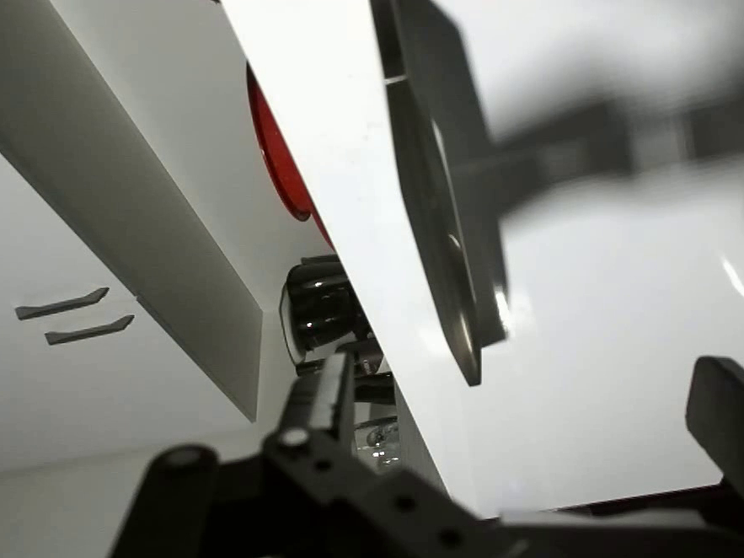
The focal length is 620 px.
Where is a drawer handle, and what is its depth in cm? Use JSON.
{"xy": [58, 338], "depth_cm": 109.4}
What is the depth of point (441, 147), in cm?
19.1
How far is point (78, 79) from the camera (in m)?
0.954
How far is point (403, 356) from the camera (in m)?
0.291
